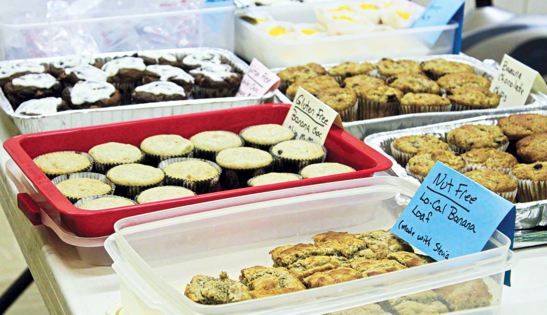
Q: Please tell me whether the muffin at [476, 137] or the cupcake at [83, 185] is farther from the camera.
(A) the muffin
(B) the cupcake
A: (A) the muffin
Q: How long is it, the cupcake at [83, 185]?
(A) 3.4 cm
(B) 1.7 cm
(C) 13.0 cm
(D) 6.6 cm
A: (D) 6.6 cm
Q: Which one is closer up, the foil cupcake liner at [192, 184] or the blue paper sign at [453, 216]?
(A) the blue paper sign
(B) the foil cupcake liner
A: (A) the blue paper sign
